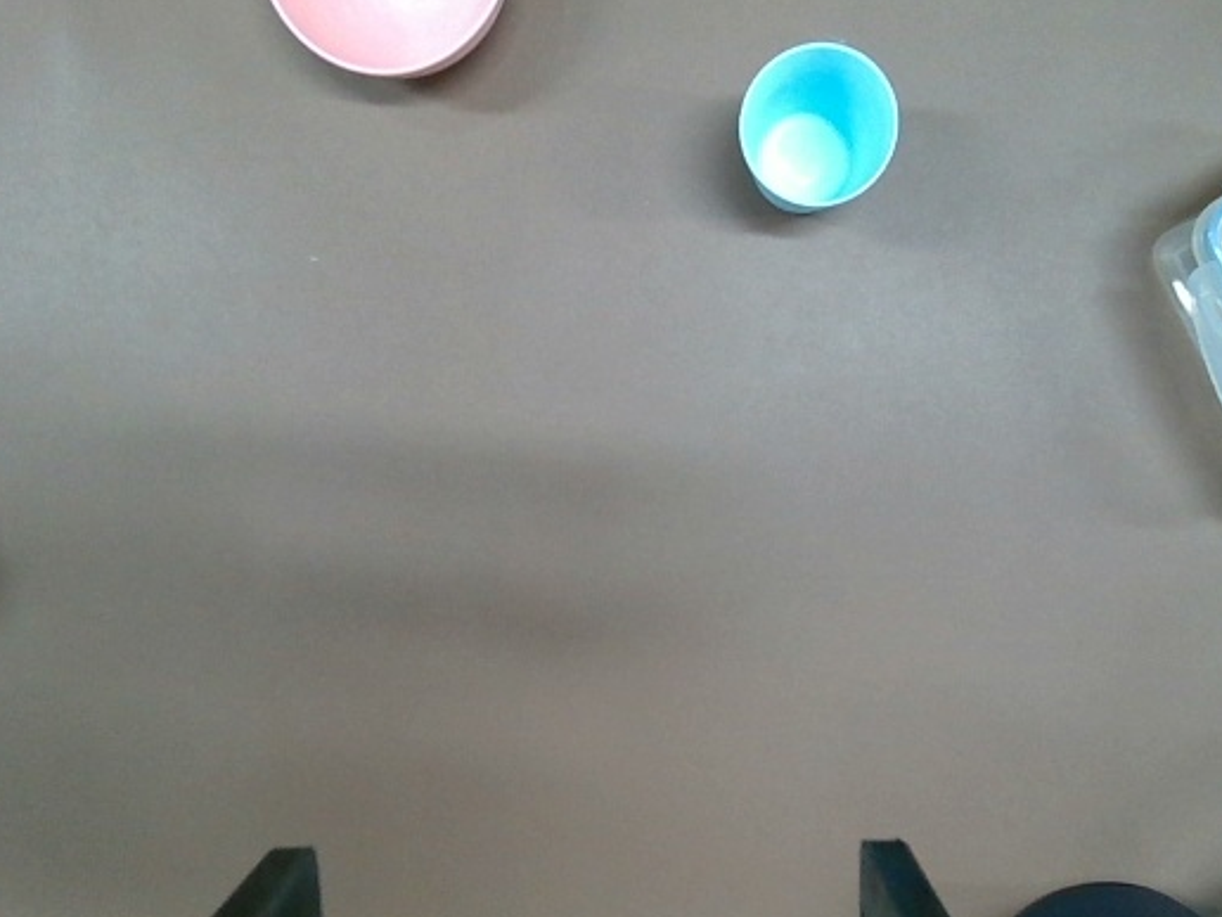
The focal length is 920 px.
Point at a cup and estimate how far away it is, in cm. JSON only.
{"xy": [820, 119], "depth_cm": 50.5}
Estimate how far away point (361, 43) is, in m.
0.513
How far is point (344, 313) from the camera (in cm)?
55.2
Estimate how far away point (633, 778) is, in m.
0.587
